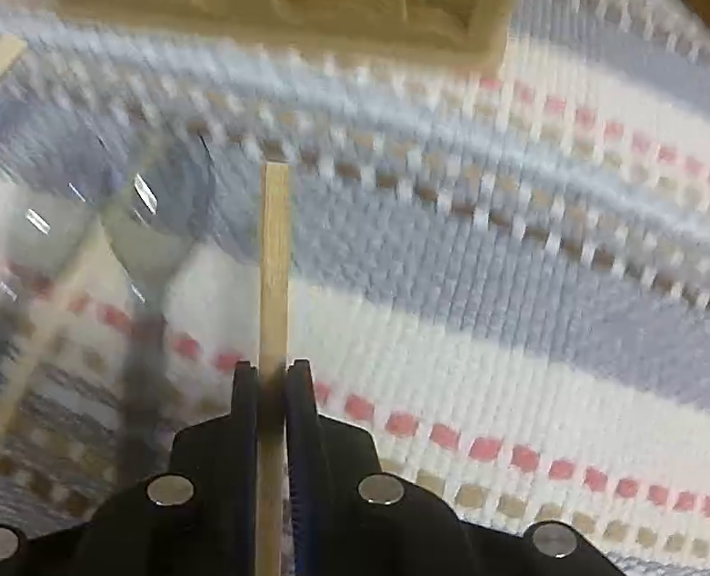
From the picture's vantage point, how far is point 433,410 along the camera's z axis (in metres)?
0.16

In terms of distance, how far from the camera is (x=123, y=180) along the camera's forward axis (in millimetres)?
170

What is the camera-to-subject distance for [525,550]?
0.226 feet

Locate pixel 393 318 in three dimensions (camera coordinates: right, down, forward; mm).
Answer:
(11, 9, 164)

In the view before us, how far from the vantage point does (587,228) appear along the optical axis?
0.18m

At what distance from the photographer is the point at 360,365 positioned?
0.520ft

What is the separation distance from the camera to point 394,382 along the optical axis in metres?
0.16

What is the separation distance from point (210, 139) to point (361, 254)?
6.4cm

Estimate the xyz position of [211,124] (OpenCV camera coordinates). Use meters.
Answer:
(-0.048, -0.055, 0.179)

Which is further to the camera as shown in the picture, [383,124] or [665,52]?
[665,52]

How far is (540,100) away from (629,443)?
0.409ft

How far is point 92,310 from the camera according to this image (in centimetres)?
15.5

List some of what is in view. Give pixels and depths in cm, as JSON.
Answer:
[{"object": "single chopstick", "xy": [272, 265], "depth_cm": 13.7}]

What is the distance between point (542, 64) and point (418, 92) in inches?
2.21

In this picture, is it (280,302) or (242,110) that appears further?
(242,110)

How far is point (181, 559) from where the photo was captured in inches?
2.66

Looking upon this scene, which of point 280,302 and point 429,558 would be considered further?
point 280,302
